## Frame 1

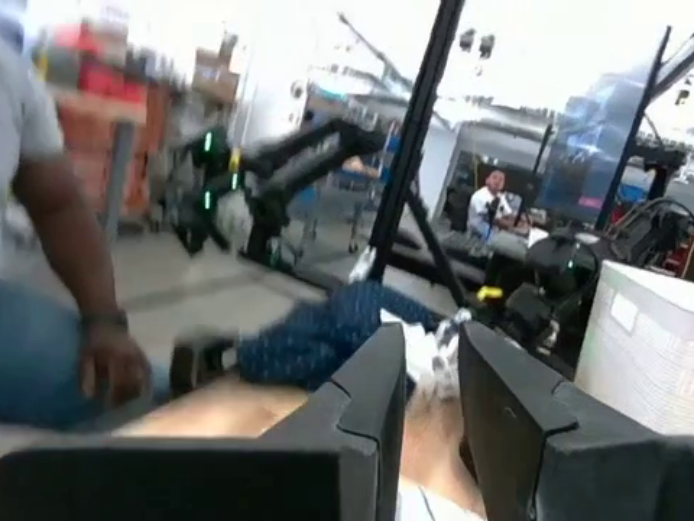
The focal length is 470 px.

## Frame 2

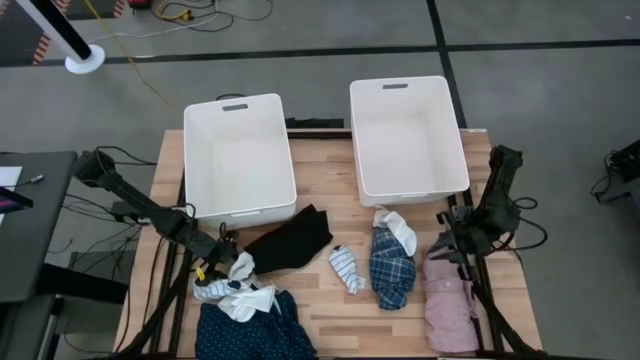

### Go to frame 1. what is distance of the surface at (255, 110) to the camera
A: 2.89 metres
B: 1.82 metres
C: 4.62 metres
C

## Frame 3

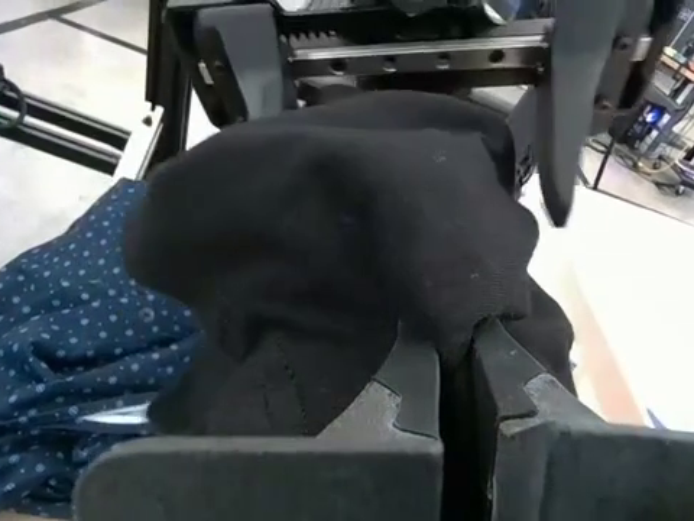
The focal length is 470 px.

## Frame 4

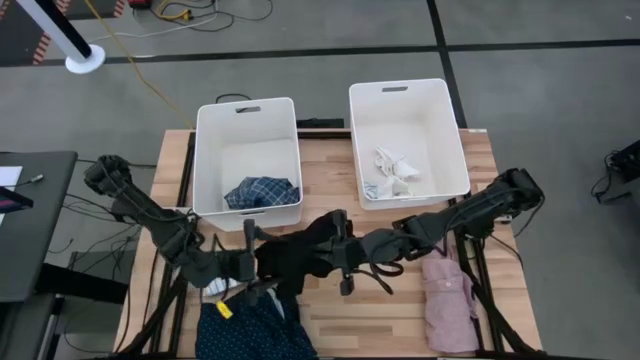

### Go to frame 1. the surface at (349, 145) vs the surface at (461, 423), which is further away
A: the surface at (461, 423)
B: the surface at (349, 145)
B

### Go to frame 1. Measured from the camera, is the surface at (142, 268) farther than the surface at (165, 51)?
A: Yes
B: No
B

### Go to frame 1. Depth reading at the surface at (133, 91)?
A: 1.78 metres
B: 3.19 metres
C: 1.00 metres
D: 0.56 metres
B

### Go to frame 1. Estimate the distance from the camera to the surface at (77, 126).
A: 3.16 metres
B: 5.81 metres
A

